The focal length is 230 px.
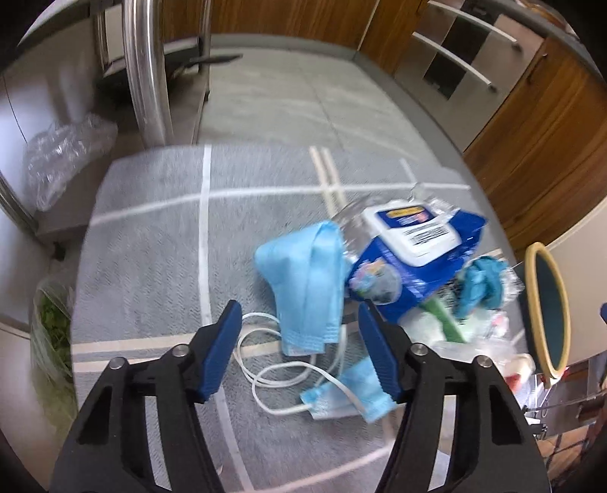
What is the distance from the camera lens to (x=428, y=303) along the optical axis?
0.553 ft

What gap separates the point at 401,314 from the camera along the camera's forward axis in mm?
130

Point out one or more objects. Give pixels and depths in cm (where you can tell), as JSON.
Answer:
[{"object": "bin", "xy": [546, 307]}, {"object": "blue wet-wipe packet", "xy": [413, 254], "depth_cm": 14.5}, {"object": "counter", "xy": [151, 242], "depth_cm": 16.0}, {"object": "teal glove", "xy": [480, 286], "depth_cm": 14.2}, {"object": "light blue face mask", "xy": [307, 280], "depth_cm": 12.7}]

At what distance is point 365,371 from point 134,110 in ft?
0.970

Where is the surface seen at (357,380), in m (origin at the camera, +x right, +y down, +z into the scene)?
(0.035, 0.081, 0.125)

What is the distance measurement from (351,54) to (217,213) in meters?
1.592

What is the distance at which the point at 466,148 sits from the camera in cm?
60.9

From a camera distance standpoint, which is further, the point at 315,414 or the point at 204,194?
the point at 204,194

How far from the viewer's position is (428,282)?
132 mm

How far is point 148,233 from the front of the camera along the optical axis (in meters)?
0.162

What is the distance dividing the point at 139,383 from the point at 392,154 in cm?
80.3

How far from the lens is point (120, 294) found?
136 mm

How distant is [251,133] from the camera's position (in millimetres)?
579

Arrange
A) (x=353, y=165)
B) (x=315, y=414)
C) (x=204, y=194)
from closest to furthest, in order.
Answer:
(x=315, y=414)
(x=204, y=194)
(x=353, y=165)

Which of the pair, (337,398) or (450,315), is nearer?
(337,398)

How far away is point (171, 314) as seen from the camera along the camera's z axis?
0.142m

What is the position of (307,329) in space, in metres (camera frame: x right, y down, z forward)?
(0.004, 0.046, 0.127)

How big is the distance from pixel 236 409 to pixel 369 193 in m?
0.230
